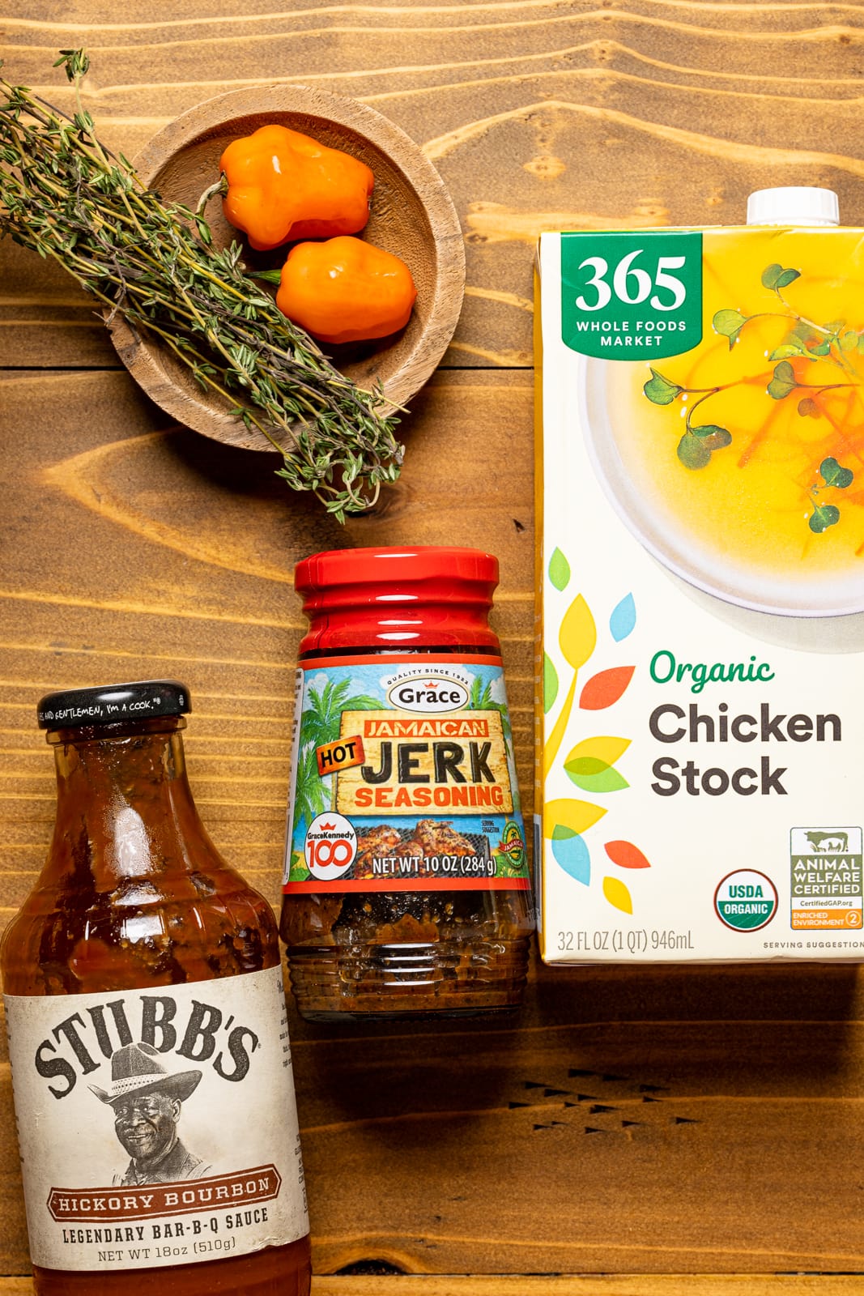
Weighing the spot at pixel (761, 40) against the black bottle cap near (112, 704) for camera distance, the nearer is the black bottle cap near (112, 704).
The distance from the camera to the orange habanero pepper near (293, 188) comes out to 47.3 cm.
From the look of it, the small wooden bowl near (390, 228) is 49.4 cm from the camera.
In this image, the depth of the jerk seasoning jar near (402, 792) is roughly 44.2 cm.
